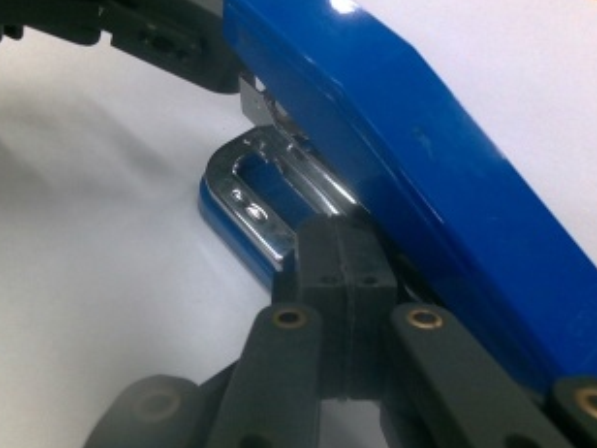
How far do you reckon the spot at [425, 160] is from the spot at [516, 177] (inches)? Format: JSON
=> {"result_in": 0.8}
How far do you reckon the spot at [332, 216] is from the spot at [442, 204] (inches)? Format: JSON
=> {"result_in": 1.1}
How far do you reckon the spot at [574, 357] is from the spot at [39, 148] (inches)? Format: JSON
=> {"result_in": 7.0}
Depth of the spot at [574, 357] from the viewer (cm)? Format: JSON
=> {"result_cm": 7.0}
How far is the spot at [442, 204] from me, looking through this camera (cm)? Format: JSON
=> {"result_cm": 7.6}
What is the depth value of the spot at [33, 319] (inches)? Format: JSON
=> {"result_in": 4.7}
